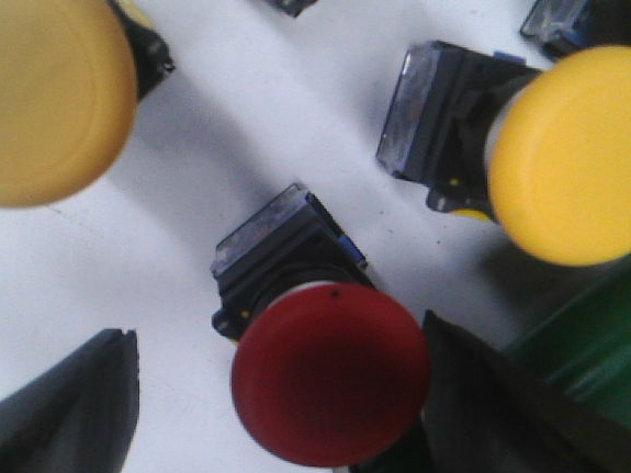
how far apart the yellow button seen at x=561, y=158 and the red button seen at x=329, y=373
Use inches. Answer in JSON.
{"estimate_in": 2.2}
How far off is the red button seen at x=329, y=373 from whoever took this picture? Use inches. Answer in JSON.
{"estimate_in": 3.9}
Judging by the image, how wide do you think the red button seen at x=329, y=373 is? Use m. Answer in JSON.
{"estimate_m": 0.037}
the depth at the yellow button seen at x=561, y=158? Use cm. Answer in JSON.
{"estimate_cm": 9.3}
